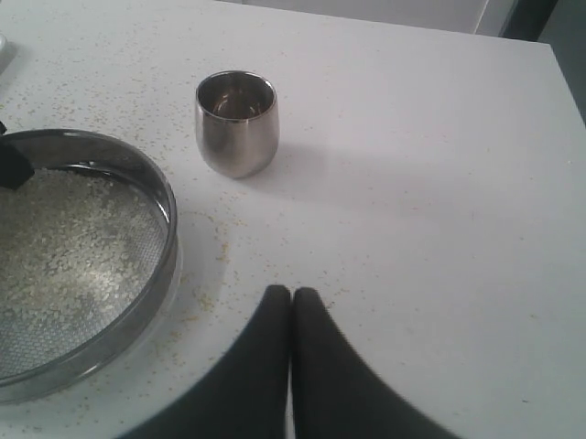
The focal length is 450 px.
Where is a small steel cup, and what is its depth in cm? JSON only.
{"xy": [251, 125], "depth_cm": 36.3}
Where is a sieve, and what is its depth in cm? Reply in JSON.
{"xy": [88, 228], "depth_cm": 36.9}
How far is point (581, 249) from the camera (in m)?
0.384
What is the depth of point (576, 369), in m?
0.318
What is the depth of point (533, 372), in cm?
31.5
